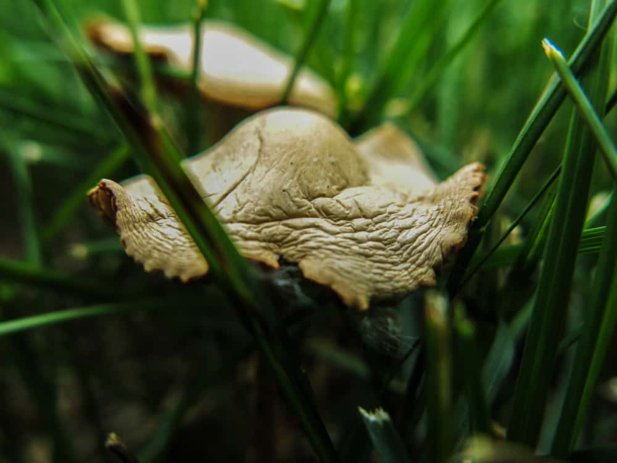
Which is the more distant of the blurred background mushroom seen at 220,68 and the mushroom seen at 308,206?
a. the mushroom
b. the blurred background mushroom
b
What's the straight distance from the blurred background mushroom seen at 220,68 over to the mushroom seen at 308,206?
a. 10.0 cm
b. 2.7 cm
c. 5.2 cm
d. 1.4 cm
c
